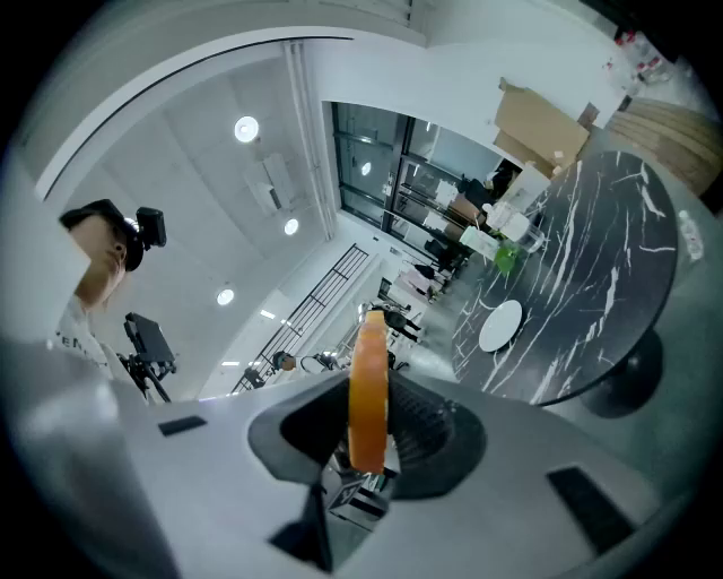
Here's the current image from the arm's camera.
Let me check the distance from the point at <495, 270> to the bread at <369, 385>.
Estimated: 0.8 m.
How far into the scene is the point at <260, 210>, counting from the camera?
About 3.9 m.
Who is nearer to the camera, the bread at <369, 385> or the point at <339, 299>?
The bread at <369, 385> is nearer the lens.
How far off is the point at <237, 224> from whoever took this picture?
3.5 m or so.
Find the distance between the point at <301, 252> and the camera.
It's about 5.7 m away.
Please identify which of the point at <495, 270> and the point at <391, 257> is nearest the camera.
The point at <495, 270>, it seems.
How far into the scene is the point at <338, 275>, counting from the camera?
Approximately 5.6 m.
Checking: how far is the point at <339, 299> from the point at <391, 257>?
2.2 m or so.
